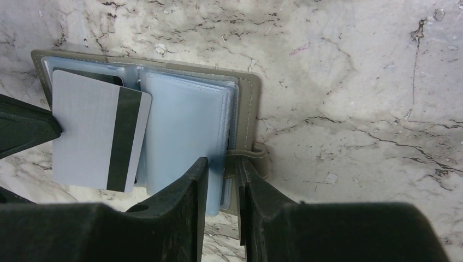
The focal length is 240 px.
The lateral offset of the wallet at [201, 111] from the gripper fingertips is 0.011 m to the left.
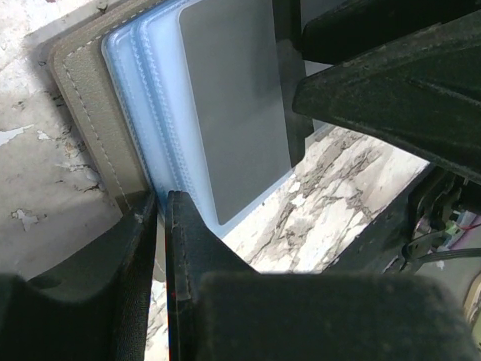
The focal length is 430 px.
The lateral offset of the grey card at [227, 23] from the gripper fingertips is 0.021 m to the right.
